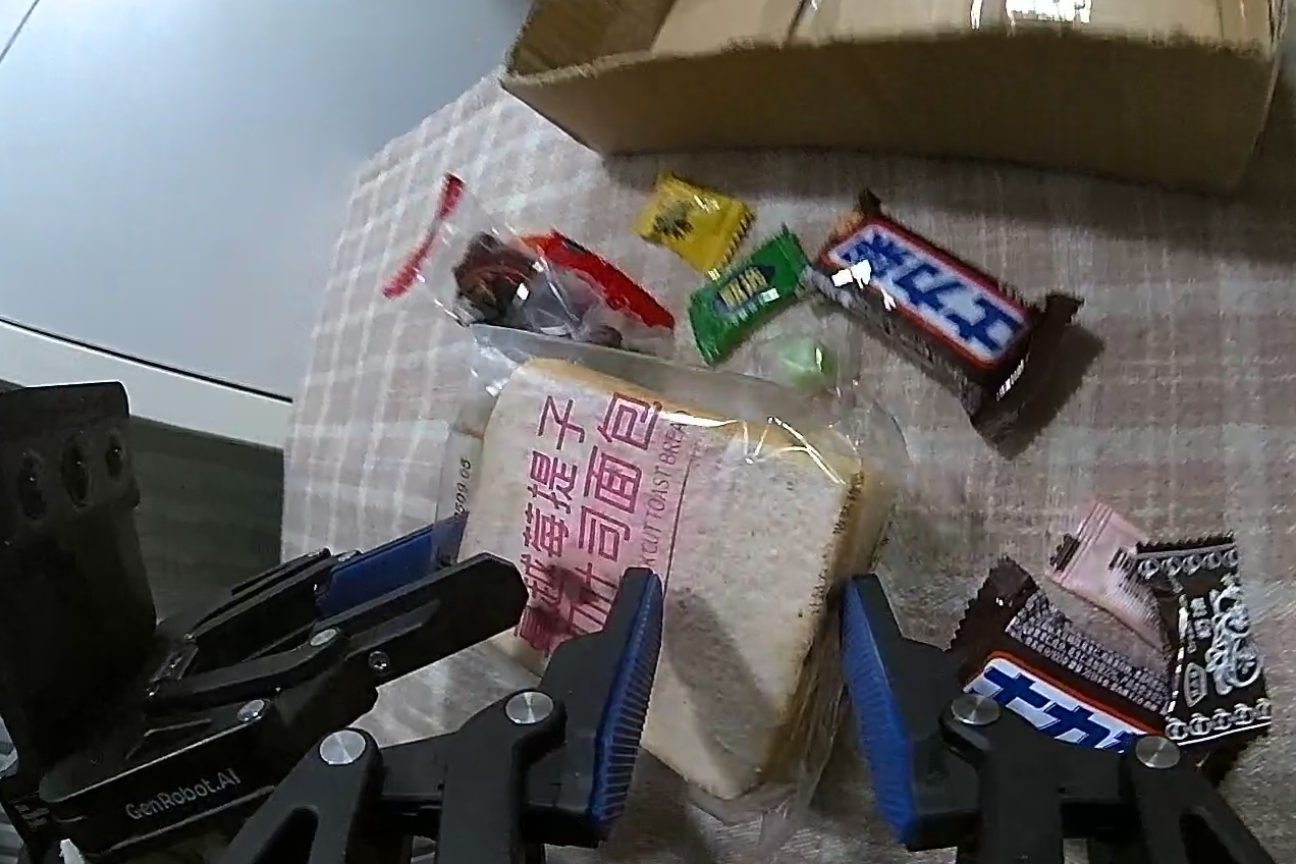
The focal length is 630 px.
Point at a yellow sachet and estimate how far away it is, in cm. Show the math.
Position in the image: (689, 220)
Opposite edges: (675, 254), (713, 190)
Size in pixels = √((713 − 675)² + (254 − 190)²) = 74 px
Physical size ≈ 2.7 cm
Distance = focal length × physical size ÷ size in pixels = 630 × 2.7 ÷ 74 = 23.0 cm
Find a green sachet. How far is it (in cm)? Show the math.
Position in the image: (750, 291)
Opposite edges: (694, 338), (804, 249)
Size in pixels = √((804 − 694)² + (338 − 249)²) = 141 px
Physical size ≈ 4.6 cm
Distance = focal length × physical size ÷ size in pixels = 630 × 4.6 ÷ 141 = 20.6 cm
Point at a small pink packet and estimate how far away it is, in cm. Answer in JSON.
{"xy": [1107, 561], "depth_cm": 13.0}
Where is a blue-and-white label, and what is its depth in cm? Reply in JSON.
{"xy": [933, 307], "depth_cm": 15.0}
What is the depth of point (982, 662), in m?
0.127
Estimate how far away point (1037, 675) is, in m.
0.118
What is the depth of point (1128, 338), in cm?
14.0
